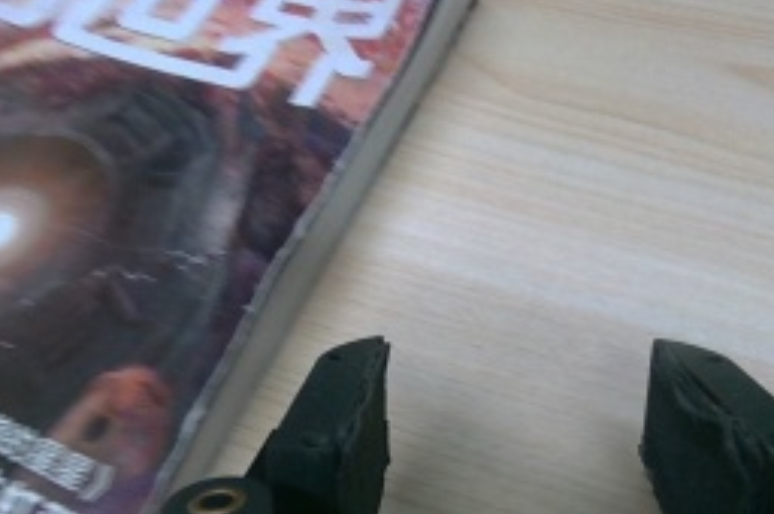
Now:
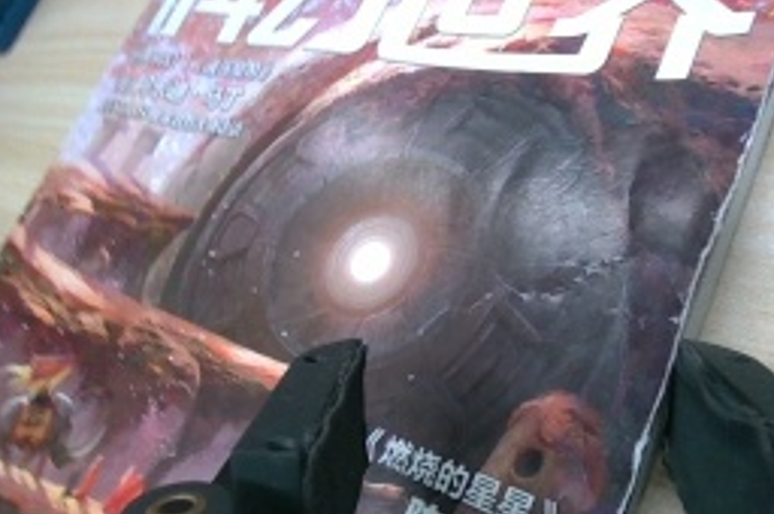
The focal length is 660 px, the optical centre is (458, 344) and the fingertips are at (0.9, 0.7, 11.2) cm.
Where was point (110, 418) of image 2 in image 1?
out of view
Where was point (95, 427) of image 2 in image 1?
out of view
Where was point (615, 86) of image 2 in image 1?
[257, 103]
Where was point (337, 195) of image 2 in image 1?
out of view
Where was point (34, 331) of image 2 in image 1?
out of view
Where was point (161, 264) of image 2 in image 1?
out of view
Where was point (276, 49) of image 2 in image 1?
out of view
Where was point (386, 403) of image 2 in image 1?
out of view
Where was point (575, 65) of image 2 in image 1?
[230, 79]
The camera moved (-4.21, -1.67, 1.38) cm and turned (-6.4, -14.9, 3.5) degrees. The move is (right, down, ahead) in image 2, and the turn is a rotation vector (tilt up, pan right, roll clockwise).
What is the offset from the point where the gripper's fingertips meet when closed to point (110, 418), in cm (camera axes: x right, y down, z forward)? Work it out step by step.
Same point in image 1: out of view, so can't triangulate
Estimated depth ≈ 14.7 cm
Right of the camera = (x - centre x) × depth / focal length = (110 - 458) × 14.7 / 660 = -7.8 cm
Down from the camera = (y - centre y) × depth / focal length = (418 - 344) × 14.7 / 660 = 1.6 cm
From the fingertips = (right, down, depth) - fingertips = (-7.8, 1.6, 14.7) - (0.9, 0.7, 11.2) = (-8.7, 0.9, 3.5) cm
Between the fingers? no
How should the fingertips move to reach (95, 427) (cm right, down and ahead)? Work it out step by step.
Same point in image 1: out of view, so can't triangulate
Estimated depth ≈ 14.8 cm
Right of the camera = (x - centre x) × depth / focal length = (95 - 458) × 14.8 / 660 = -8.1 cm
Down from the camera = (y - centre y) × depth / focal length = (427 - 344) × 14.8 / 660 = 1.9 cm
From the fingertips = (right, down, depth) - fingertips = (-8.1, 1.9, 14.8) - (0.9, 0.7, 11.2) = (-9.0, 1.2, 3.6) cm
Between the fingers? no
